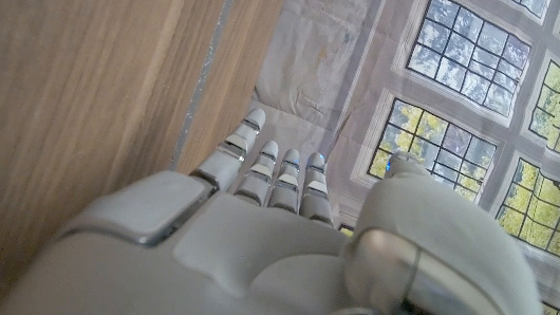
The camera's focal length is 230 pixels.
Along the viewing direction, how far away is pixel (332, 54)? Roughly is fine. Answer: 19 inches
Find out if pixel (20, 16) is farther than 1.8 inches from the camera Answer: yes
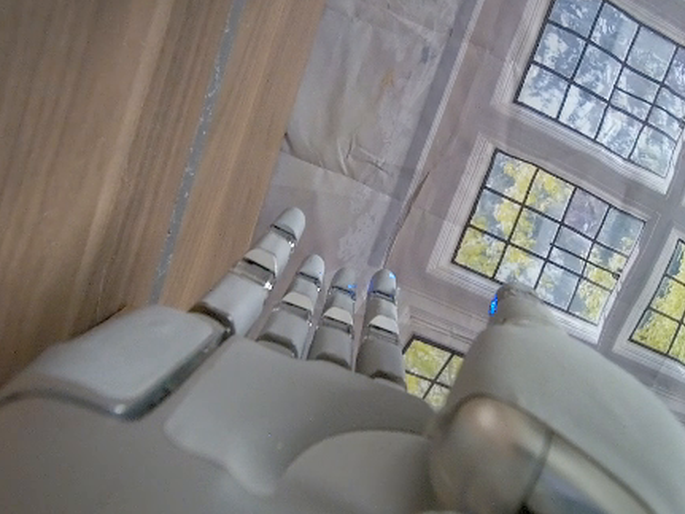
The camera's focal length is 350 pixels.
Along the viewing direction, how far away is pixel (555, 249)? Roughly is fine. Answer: 21 inches
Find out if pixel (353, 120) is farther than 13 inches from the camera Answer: yes
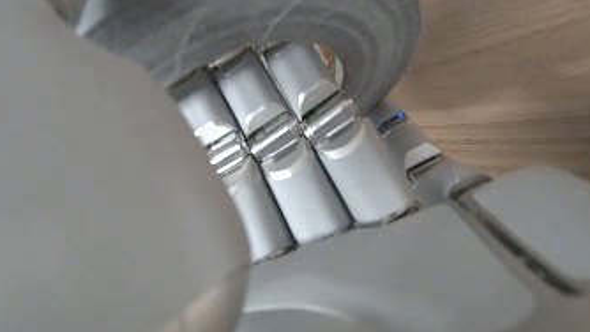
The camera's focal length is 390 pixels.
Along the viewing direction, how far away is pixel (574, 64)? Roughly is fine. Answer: 9 inches
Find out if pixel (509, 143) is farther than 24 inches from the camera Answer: no
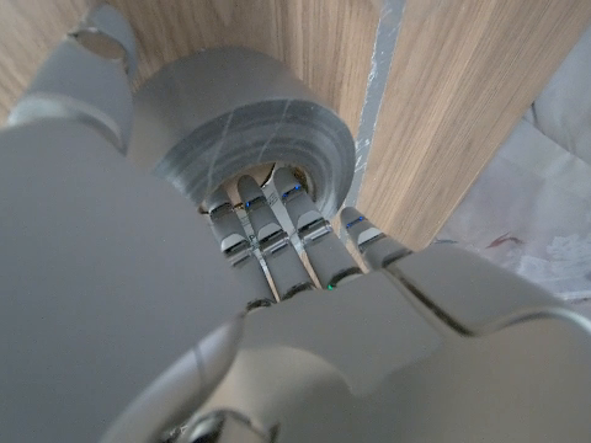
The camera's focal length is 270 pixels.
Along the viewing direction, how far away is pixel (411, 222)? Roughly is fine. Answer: 17 inches
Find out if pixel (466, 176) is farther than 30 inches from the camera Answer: no
